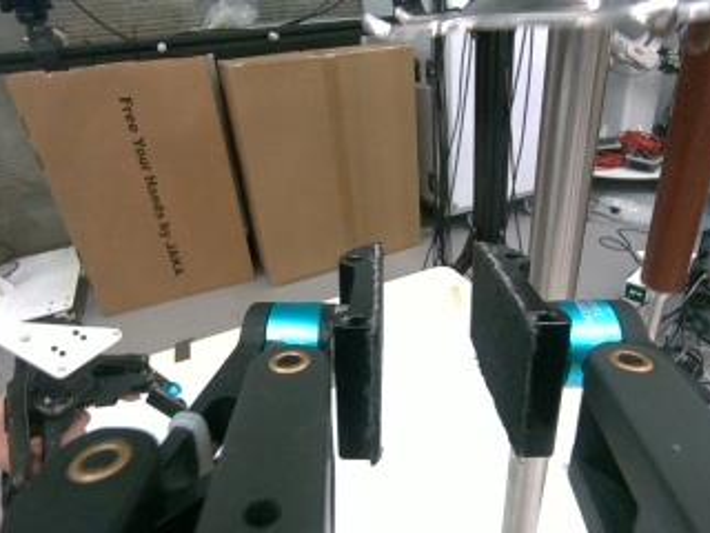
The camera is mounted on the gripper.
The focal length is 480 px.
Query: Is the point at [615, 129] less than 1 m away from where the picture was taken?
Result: no
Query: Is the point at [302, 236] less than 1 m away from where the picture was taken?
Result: no
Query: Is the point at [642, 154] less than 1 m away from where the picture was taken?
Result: no
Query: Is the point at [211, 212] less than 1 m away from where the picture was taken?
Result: no
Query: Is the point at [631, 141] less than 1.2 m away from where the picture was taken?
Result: no
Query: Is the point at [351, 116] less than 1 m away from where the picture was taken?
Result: no
